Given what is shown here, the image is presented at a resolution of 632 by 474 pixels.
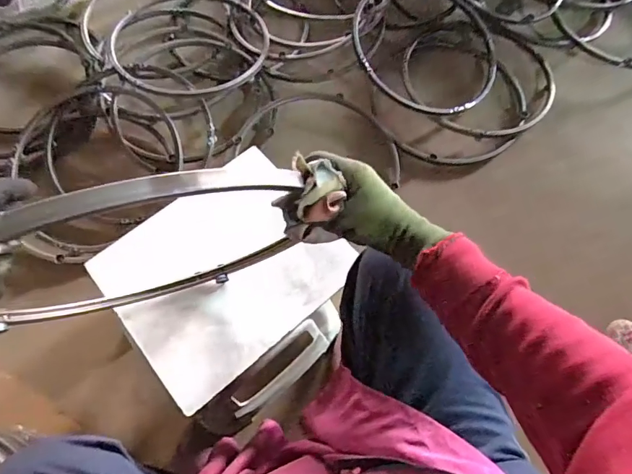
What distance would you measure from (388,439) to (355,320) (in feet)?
0.48

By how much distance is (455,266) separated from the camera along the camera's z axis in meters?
0.35

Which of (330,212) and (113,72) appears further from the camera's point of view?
(113,72)

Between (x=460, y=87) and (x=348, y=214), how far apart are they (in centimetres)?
95.8

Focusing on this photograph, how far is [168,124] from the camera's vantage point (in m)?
1.00

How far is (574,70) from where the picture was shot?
3.763 feet

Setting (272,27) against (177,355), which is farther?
(272,27)

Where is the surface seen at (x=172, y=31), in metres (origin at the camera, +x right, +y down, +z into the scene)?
(-0.399, -0.572, 1.197)

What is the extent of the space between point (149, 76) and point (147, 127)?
0.419 ft

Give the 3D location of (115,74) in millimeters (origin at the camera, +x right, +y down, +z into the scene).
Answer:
(-510, -415, 1101)

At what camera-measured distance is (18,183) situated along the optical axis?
1.014 feet

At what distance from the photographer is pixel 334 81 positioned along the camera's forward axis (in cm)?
108.8

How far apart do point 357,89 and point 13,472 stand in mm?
967

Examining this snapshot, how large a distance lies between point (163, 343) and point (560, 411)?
0.50 m

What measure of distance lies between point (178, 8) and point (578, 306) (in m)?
1.59

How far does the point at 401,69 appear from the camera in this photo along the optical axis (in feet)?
3.79

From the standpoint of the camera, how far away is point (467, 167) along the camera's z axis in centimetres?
116.3

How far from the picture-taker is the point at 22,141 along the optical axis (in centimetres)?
101.4

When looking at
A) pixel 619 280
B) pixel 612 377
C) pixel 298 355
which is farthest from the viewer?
pixel 619 280

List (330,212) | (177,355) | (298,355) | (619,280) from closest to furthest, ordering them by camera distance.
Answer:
(330,212) → (177,355) → (298,355) → (619,280)

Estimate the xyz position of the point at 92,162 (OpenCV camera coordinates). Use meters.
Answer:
(-0.526, -0.177, 1.029)

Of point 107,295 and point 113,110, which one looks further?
point 113,110

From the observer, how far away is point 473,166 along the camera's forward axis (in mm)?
1167
